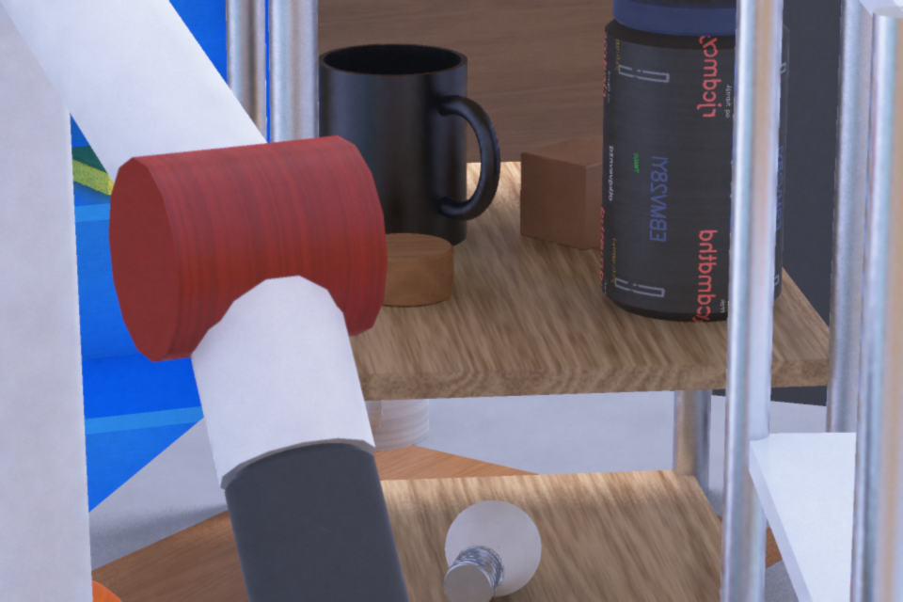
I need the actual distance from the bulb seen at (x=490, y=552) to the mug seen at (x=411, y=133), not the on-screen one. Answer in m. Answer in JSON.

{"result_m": 0.21}

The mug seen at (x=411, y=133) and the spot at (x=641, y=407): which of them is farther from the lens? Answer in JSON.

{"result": "spot at (x=641, y=407)"}

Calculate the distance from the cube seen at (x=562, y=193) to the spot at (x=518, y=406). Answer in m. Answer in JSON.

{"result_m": 0.40}

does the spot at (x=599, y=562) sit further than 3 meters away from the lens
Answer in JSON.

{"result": false}

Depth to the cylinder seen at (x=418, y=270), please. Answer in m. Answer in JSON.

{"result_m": 1.58}

